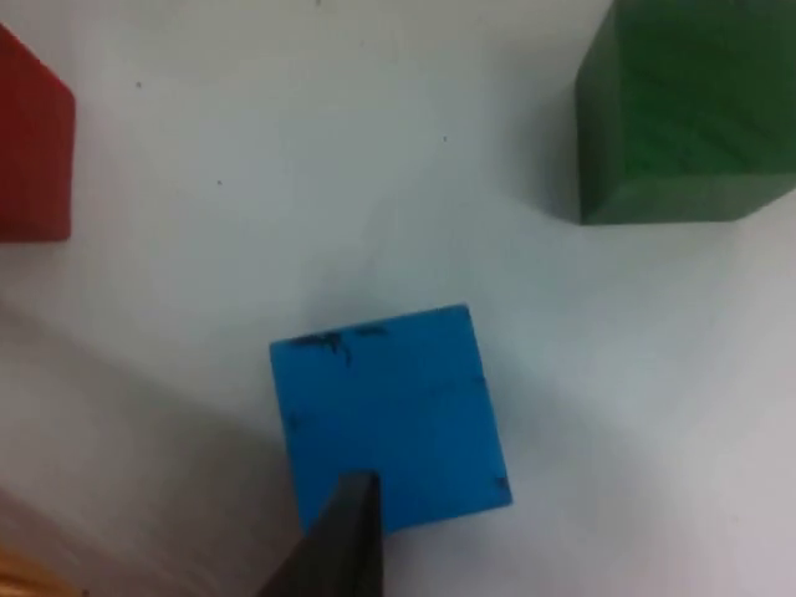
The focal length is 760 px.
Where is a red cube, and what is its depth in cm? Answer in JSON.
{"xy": [31, 142], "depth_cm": 21.5}
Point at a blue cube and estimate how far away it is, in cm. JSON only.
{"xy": [388, 417], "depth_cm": 17.5}
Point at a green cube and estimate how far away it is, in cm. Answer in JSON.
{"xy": [678, 112], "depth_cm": 18.5}
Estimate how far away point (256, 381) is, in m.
0.227
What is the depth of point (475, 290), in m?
0.229
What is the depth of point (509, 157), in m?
0.235
